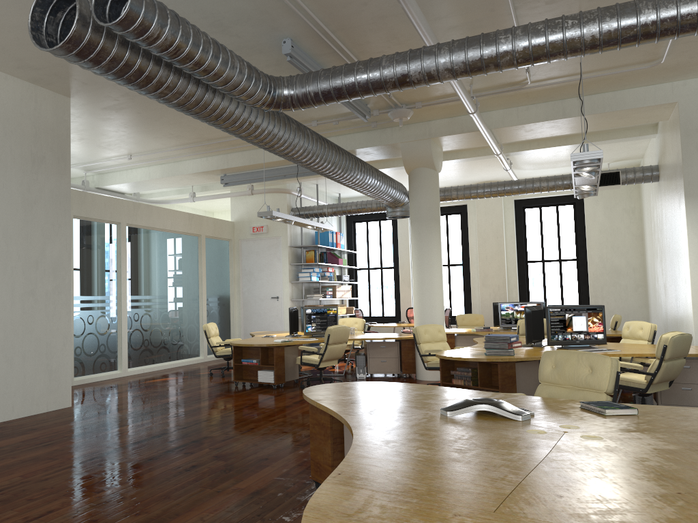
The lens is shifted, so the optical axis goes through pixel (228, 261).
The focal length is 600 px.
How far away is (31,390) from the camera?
26.0ft

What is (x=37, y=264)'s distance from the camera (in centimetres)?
812

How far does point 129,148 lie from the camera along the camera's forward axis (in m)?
11.7

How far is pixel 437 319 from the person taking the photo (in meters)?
10.4

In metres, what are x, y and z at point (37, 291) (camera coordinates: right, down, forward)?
(-2.55, 0.41, 8.10)

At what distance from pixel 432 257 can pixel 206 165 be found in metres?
4.89

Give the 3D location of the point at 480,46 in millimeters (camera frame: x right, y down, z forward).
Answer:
(2132, -1815, 5102)

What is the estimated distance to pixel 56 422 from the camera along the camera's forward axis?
740cm

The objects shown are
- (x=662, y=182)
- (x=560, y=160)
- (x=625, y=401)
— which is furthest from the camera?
(x=560, y=160)

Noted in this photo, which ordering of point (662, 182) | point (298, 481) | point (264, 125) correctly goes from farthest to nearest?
point (662, 182) > point (264, 125) > point (298, 481)

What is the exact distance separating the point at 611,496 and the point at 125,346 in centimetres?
1039

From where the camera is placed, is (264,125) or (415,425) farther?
(264,125)

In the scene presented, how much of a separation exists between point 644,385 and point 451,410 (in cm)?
434

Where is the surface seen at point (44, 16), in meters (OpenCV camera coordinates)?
(-1.43, -1.91, 4.70)

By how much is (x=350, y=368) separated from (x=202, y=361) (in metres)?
3.64

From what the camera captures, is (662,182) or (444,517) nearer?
(444,517)

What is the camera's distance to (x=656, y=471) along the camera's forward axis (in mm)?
2416

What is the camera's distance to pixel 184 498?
447 centimetres

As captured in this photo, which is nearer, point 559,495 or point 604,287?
point 559,495

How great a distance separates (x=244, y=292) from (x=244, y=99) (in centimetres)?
1019

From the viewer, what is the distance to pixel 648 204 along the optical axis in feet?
42.3

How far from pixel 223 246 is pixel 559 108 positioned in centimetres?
835

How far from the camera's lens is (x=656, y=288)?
40.7 feet
